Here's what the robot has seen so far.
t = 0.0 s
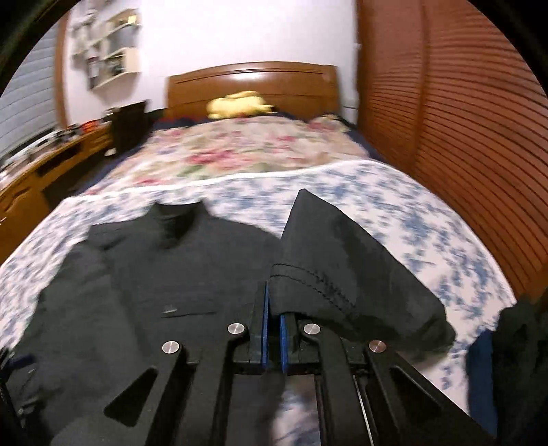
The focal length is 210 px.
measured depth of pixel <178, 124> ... 1.40m
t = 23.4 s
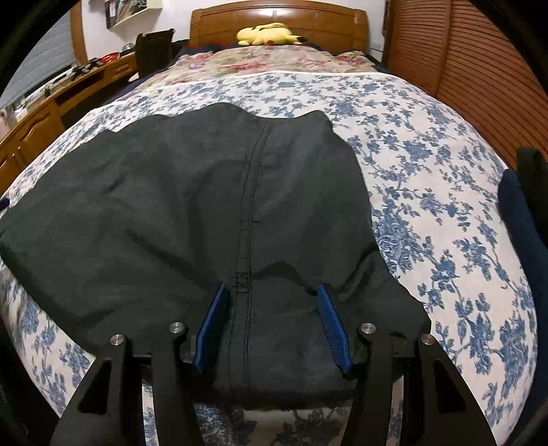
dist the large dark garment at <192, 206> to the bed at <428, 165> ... 0.29m
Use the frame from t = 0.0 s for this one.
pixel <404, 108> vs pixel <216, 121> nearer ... pixel <404, 108>
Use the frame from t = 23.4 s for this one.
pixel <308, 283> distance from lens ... 0.14m
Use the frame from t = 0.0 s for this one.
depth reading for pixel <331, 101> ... 1.42m
